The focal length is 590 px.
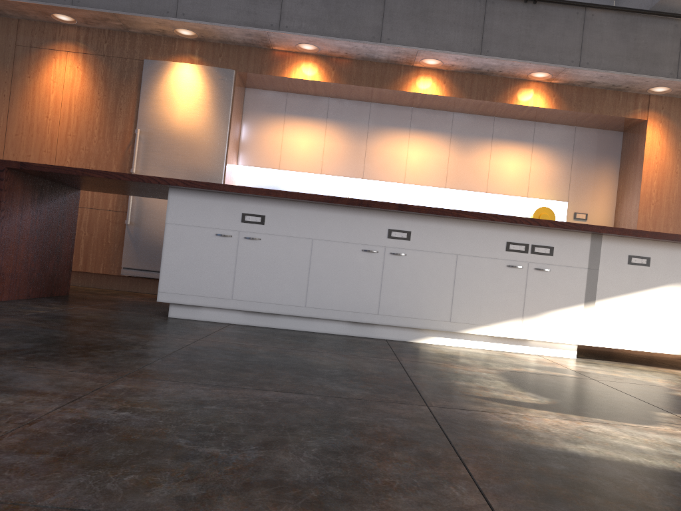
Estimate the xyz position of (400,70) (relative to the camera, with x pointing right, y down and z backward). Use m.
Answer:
(0.37, -2.12, -6.31)

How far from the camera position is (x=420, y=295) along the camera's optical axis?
4.18 m

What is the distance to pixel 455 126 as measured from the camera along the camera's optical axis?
271 inches

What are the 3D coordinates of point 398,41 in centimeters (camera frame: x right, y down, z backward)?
(32, -224, -581)

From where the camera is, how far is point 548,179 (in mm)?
6922

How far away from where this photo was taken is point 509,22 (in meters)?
5.86

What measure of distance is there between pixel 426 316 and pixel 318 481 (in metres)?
2.96

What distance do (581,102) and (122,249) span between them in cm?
515

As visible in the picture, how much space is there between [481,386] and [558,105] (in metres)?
4.61

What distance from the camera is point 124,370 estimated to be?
2205 millimetres

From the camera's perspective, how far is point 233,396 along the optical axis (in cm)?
199

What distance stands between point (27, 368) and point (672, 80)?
6168 millimetres

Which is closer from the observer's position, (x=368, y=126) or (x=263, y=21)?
(x=263, y=21)

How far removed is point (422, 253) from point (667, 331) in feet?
6.11

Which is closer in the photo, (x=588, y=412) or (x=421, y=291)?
(x=588, y=412)

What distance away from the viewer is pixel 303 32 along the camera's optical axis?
578 cm

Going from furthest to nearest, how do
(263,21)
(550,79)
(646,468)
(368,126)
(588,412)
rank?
(368,126), (550,79), (263,21), (588,412), (646,468)

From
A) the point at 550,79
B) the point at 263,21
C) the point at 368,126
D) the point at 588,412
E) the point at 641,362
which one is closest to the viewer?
the point at 588,412

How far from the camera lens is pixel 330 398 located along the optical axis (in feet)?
6.93

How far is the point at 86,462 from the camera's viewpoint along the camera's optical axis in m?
1.24

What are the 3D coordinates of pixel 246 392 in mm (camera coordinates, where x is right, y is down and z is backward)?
(-416, 435, -2057)

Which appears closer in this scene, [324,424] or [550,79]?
[324,424]

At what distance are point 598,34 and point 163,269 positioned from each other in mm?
4756
